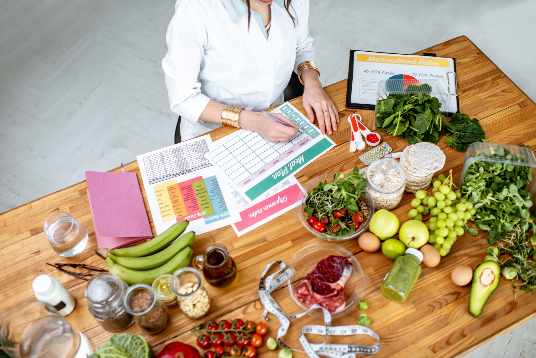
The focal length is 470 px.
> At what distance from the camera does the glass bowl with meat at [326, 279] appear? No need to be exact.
103 centimeters.
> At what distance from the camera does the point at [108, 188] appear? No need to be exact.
118 centimeters.
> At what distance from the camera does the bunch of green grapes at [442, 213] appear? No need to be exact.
109 centimeters.
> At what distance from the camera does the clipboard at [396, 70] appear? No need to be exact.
140 centimeters.
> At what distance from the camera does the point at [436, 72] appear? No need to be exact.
138 centimeters.
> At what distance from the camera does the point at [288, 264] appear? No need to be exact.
108 centimeters.
